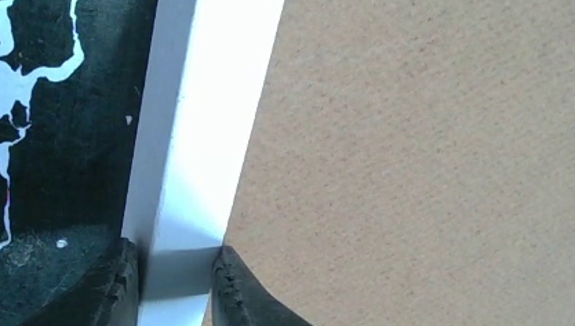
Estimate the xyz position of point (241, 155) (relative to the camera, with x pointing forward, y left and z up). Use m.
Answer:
(0.131, 0.010, 0.002)

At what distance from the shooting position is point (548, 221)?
20.1 centimetres

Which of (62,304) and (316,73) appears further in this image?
(316,73)

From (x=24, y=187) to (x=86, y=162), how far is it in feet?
0.054

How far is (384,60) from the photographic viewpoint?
14.3 cm

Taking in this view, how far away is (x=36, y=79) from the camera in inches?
5.04

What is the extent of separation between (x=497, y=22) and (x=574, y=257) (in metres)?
0.103

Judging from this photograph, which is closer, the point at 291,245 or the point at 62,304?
the point at 62,304

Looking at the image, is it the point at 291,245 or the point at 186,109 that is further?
the point at 291,245

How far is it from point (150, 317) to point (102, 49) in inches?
2.60

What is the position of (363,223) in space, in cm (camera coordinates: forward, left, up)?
(16.7, -2.0, -1.6)

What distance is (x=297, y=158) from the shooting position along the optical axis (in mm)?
146

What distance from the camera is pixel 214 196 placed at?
13.4cm

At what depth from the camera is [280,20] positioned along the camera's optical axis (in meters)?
0.126

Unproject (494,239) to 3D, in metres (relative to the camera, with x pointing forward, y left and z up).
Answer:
(0.194, -0.062, -0.024)

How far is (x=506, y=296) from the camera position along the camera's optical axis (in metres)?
0.213

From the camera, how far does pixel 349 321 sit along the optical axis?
18.5 centimetres

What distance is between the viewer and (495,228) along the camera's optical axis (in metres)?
0.192

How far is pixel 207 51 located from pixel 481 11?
7.0 centimetres

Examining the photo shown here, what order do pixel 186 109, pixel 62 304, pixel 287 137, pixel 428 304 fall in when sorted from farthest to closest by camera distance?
pixel 428 304, pixel 287 137, pixel 186 109, pixel 62 304

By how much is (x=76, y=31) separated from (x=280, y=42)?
0.045 meters

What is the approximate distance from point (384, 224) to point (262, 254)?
0.036 meters

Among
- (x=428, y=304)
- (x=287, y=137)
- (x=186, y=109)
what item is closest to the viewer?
(x=186, y=109)
